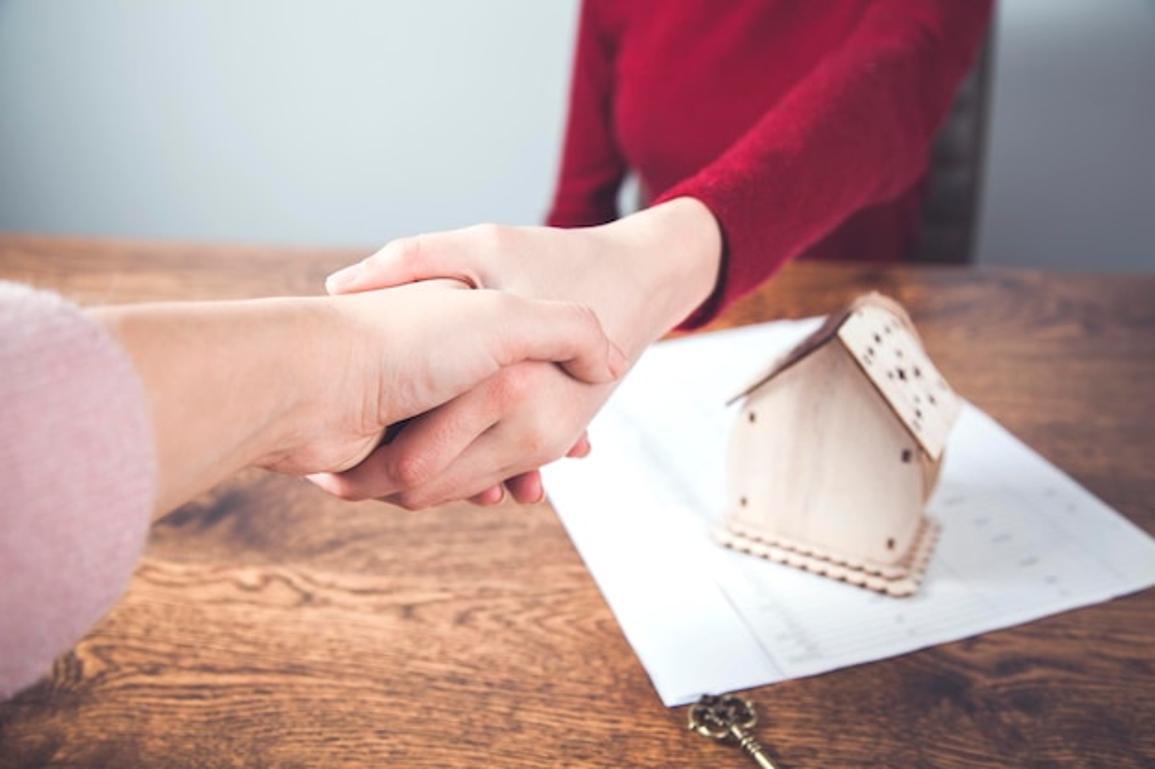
Could a parallel gripper set to 0.2 meters close around the wooden house model at (842, 452)? Answer yes or no. yes
What's the camera depth reading for the wooden house model at (842, 452) (m)? Reply in plain English. Estimated at 0.664 meters.
